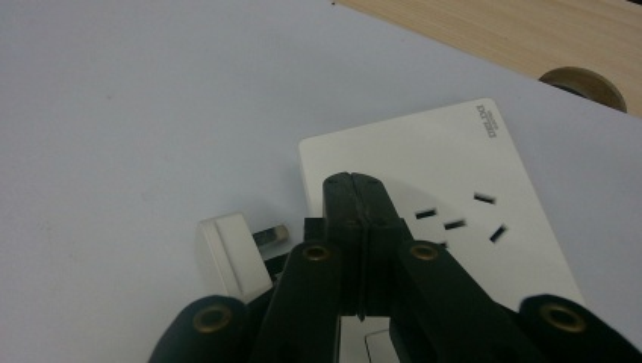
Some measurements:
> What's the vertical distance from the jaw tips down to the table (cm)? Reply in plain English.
I'd estimate 3.6 centimeters.
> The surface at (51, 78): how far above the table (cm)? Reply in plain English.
Its height is 0.0 centimeters.
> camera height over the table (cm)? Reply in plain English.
It's 14.5 centimeters up.
